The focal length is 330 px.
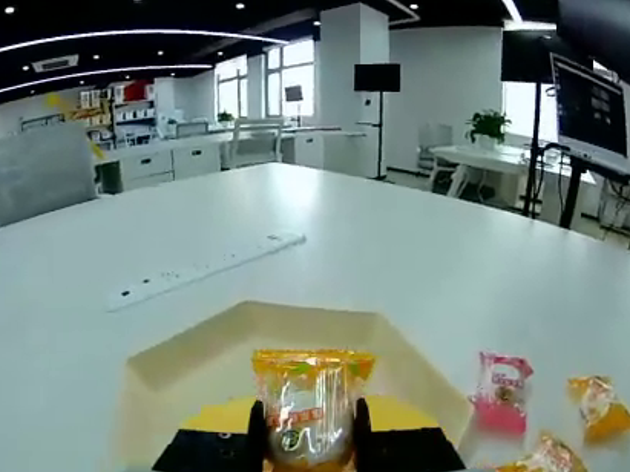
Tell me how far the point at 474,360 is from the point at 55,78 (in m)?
7.48

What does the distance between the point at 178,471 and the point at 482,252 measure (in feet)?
1.56

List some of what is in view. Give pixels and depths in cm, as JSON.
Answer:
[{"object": "bowl", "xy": [177, 356], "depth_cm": 20.7}, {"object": "orange-wrapped marshmallow", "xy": [310, 408], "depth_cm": 9.3}]

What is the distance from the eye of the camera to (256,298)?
32.8 centimetres

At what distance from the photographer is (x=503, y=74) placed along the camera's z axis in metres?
1.51

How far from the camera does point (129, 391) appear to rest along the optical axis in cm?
16.2

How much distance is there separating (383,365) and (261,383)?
0.441ft

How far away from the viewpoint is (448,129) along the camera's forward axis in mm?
3194

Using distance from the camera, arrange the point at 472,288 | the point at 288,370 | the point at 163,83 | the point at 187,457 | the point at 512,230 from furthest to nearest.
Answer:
the point at 163,83 → the point at 512,230 → the point at 472,288 → the point at 288,370 → the point at 187,457

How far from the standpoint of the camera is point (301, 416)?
0.09 m

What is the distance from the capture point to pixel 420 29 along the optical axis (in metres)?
4.14

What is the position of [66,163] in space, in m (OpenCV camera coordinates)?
(-0.972, -0.293, 0.972)

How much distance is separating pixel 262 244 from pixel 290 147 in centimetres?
256.4

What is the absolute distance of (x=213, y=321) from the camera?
0.23m

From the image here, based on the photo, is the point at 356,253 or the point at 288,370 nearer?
the point at 288,370

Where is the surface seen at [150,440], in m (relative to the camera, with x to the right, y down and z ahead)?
(-0.096, 0.120, 0.145)

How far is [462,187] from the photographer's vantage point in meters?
2.15

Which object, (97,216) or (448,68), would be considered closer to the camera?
(97,216)
